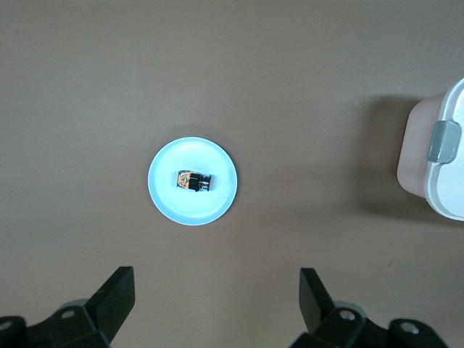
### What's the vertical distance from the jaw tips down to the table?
442 mm.

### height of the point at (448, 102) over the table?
150 mm.

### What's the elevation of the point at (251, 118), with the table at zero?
0 mm.

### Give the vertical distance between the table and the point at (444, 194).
156 mm.

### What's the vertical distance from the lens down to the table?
597 mm.

